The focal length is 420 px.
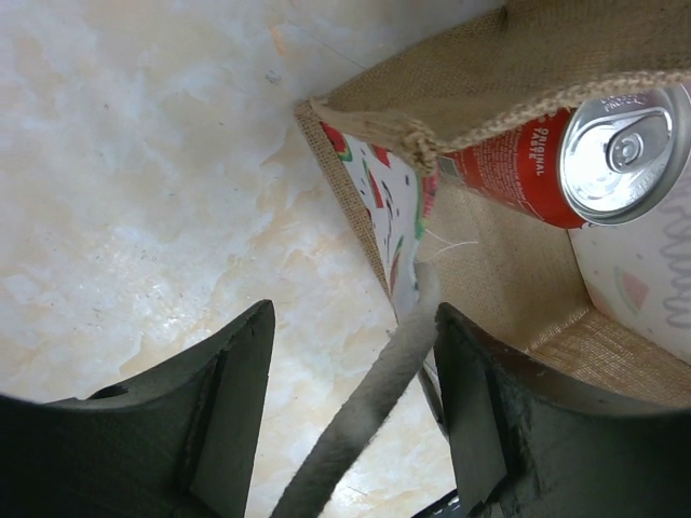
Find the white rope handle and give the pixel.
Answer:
(368, 398)

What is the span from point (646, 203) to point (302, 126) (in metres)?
0.163

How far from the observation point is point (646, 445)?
0.045m

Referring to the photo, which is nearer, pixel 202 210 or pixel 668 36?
pixel 668 36

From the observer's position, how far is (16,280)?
0.731 ft

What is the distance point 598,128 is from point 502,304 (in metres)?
0.173

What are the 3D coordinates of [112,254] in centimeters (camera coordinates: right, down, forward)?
(-13.0, -0.3, 22.9)

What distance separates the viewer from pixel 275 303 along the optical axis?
0.260 metres

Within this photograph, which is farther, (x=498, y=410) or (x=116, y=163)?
(x=116, y=163)

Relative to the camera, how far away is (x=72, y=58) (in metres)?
0.197

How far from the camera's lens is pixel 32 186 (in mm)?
210

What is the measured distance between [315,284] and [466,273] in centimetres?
10.1

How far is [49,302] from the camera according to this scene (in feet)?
0.755

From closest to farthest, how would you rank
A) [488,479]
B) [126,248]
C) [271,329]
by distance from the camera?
[488,479]
[271,329]
[126,248]

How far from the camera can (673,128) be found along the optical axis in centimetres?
14.5

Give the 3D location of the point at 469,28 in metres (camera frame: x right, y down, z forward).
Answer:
(0.063, -0.124, 0.225)

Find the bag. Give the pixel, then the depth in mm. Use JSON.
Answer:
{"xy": [475, 76], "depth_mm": 180}

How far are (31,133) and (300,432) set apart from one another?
9.36 inches

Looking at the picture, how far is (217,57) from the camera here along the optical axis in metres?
0.210
